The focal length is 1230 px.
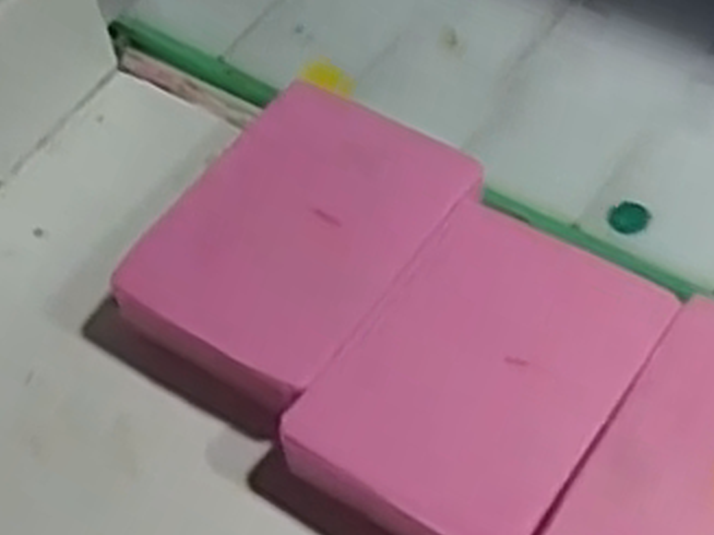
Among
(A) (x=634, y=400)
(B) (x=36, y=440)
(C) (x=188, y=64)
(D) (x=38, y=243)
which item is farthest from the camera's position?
(C) (x=188, y=64)

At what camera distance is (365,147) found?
0.31 meters

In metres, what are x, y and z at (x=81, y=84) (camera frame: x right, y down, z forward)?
(-0.077, -0.051, 0.349)

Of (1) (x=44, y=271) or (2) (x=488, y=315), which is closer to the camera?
(2) (x=488, y=315)

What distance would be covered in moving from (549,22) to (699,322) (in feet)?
0.37

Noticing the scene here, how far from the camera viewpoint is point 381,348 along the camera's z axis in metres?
0.27

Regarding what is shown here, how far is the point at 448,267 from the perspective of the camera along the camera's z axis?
28.7cm

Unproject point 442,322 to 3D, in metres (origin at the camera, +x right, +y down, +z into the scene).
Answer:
(0.019, 0.013, 0.279)

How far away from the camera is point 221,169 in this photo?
308 mm

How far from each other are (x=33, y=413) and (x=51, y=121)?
92 mm

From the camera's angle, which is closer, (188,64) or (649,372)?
(649,372)

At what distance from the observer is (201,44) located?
14.03 inches

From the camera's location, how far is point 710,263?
29.5 centimetres

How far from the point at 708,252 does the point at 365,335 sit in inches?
3.46

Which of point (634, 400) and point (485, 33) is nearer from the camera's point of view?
point (634, 400)

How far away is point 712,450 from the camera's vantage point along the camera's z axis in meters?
0.25

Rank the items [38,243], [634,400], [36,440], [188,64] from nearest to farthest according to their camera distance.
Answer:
[634,400] < [36,440] < [38,243] < [188,64]

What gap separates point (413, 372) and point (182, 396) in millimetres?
59

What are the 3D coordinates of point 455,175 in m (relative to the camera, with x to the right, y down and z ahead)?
(0.024, -0.022, 0.303)

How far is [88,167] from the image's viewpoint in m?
0.34

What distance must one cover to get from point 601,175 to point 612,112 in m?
0.02

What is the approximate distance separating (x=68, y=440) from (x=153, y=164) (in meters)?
0.08

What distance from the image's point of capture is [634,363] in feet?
0.87
